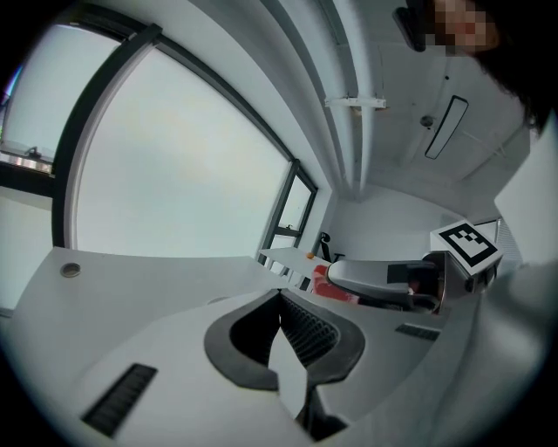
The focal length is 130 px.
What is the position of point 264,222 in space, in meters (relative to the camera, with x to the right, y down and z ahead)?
(-0.158, -0.027, 1.475)

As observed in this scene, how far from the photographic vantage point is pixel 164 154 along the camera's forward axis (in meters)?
0.542

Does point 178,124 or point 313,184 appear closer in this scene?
point 178,124

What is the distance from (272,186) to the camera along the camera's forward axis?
4.562ft

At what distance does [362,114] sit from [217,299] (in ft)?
4.629

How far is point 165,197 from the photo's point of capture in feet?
2.050

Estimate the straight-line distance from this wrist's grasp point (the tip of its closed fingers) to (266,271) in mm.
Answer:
603

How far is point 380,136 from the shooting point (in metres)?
1.968

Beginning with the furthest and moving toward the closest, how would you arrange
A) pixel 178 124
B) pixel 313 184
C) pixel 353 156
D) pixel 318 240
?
pixel 318 240, pixel 313 184, pixel 353 156, pixel 178 124

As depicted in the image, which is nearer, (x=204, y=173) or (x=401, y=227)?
(x=204, y=173)

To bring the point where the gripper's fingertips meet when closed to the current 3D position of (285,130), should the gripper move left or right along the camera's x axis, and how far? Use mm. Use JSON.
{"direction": "right", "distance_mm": 52}

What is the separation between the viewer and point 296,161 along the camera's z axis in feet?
4.797

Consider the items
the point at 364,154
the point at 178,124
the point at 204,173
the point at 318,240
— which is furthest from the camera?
the point at 318,240

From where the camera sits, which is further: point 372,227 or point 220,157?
point 372,227

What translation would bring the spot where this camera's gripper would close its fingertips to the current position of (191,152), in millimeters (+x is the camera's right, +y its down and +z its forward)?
(-540, -495, 550)

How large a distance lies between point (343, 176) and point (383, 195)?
56.16 inches

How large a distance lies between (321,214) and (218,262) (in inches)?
75.24

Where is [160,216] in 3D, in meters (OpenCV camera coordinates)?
(-0.701, -0.051, 0.632)

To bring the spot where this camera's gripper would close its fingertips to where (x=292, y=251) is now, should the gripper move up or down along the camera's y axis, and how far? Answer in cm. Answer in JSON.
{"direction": "down", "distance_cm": 24.6}

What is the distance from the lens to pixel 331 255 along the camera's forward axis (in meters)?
2.901

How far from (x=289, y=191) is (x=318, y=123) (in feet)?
2.587

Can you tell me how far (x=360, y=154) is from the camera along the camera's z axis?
2.772 meters

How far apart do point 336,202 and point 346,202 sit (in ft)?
1.158

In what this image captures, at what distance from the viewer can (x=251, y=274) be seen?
58.8cm

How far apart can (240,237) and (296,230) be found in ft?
3.873

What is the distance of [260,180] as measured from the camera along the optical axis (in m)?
1.222

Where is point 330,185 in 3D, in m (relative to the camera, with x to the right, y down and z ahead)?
(0.804, -0.612, 1.943)
